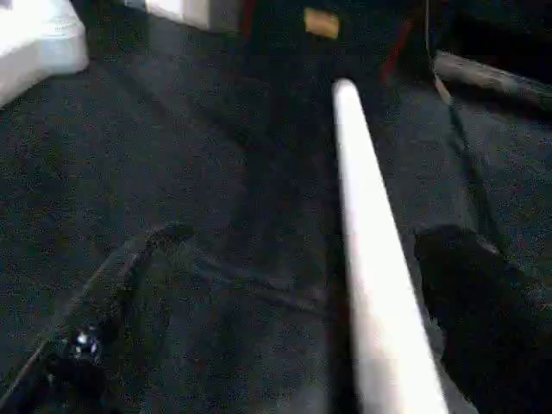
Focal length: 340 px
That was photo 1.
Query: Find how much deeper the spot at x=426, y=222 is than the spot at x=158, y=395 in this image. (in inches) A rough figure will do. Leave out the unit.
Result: 5
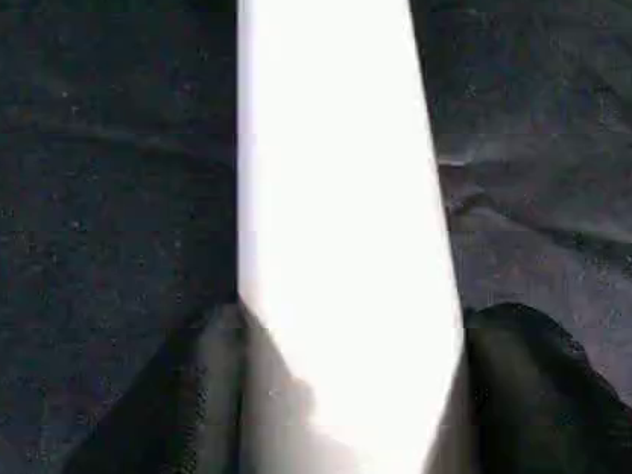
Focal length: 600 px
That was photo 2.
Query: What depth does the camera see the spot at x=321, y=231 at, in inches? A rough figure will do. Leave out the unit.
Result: 4
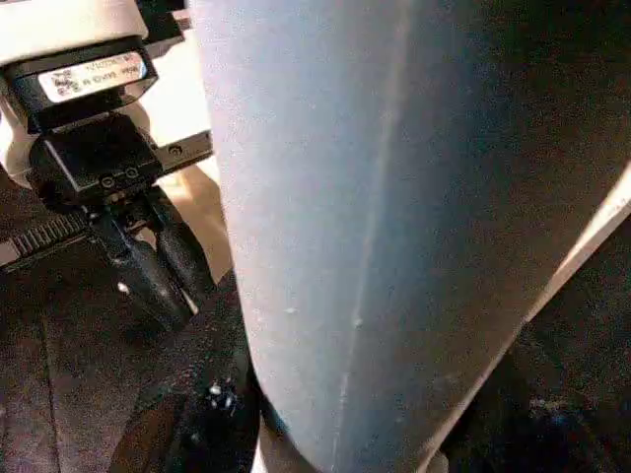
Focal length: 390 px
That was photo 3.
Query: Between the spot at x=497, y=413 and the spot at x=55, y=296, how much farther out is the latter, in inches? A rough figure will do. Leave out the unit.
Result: 7
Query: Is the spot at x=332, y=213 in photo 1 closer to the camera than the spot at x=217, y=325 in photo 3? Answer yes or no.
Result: No.
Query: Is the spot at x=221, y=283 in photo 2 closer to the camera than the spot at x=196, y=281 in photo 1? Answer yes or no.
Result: Yes.
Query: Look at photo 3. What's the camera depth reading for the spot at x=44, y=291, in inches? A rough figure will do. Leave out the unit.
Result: 10
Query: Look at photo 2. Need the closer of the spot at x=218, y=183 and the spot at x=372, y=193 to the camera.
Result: spot at x=372, y=193
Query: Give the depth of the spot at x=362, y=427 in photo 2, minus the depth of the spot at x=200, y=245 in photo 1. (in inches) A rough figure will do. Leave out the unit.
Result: -6
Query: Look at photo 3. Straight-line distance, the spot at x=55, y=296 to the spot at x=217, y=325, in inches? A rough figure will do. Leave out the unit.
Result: 9
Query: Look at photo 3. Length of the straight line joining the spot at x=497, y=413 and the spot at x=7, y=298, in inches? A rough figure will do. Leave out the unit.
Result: 12
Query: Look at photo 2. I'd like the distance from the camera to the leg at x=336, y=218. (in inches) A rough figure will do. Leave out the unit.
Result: 4
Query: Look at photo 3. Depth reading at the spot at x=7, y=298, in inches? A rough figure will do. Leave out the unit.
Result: 10
